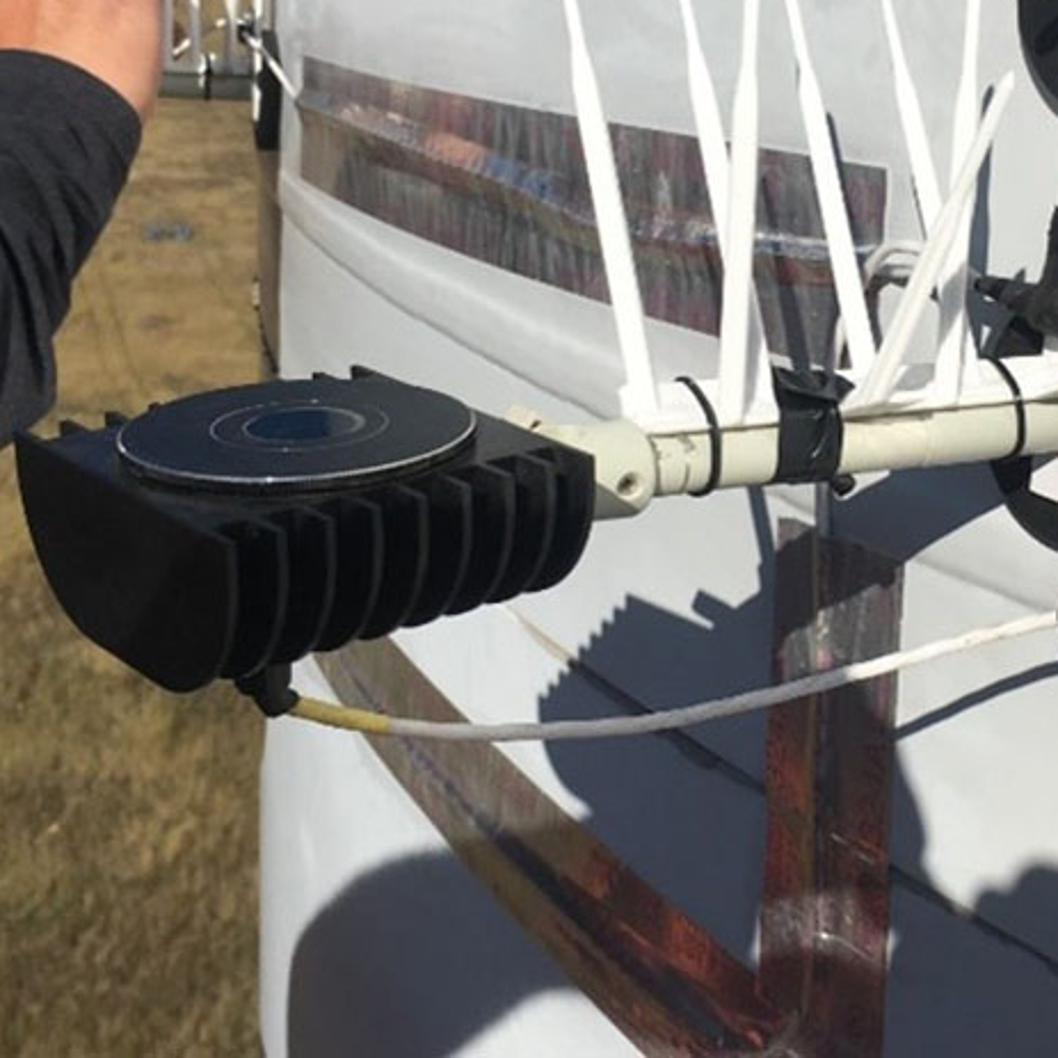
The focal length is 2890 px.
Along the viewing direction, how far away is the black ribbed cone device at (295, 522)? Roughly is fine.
64 cm.
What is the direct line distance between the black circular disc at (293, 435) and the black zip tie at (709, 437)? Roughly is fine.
12 cm.
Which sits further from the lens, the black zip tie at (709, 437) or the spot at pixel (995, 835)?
The spot at pixel (995, 835).
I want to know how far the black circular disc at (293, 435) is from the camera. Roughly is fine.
67 cm.
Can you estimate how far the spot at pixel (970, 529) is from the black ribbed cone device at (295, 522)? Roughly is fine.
30 cm.
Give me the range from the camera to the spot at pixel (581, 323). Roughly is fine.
108 cm.
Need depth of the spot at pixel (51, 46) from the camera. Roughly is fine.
75 cm.
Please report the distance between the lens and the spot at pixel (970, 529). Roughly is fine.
89 cm.
